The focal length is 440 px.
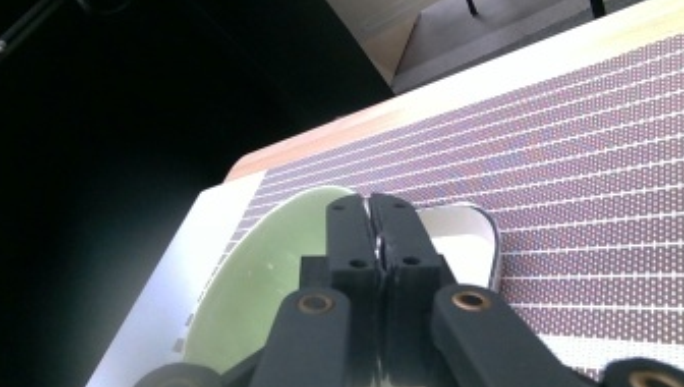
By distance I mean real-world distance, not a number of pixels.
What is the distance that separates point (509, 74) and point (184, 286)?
0.342 metres

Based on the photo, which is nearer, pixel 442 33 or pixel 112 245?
pixel 112 245

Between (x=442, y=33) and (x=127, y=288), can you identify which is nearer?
(x=127, y=288)

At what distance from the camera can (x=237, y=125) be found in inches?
60.85

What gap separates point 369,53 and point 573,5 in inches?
29.35

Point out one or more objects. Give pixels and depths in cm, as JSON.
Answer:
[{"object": "bowl", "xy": [253, 267], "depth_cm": 24.2}]

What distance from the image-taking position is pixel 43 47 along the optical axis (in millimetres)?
1140

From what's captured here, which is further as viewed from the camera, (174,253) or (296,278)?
(174,253)

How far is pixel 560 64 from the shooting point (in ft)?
0.873

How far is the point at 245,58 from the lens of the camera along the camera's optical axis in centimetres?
143.6

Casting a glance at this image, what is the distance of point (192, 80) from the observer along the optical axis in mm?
1447

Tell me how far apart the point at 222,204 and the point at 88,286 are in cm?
87.5

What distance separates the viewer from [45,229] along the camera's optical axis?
1087 mm

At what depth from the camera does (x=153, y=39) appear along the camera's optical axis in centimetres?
137.0

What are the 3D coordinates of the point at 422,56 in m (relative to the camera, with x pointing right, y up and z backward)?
(0.331, 0.568, -1.855)

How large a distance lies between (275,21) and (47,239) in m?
0.879

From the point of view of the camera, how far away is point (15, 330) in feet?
3.310

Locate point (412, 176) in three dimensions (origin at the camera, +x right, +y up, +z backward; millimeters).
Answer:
(45, 11, -289)
